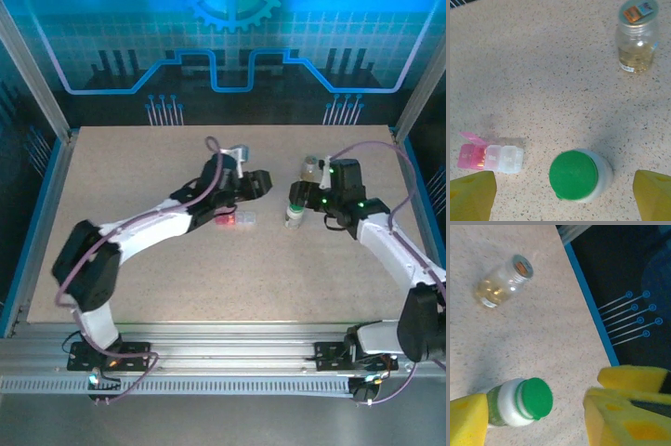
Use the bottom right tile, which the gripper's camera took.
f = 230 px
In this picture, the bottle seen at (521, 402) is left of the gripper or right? Left
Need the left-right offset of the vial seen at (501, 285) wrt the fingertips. 5.0 cm to the left
